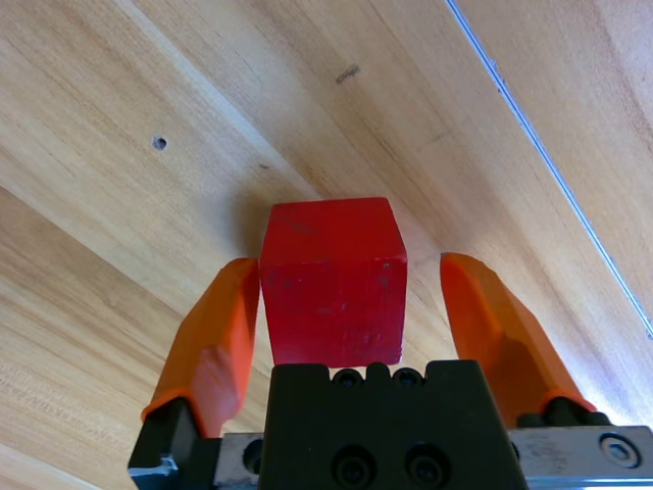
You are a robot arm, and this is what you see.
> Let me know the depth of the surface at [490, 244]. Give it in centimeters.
15.1 cm
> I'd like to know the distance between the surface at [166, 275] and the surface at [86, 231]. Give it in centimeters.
3.2 cm
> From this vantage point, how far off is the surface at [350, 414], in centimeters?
6.8 cm
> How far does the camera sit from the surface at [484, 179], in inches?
5.4 in
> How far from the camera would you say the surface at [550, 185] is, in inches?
5.5 in
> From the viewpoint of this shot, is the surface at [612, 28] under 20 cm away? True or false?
True
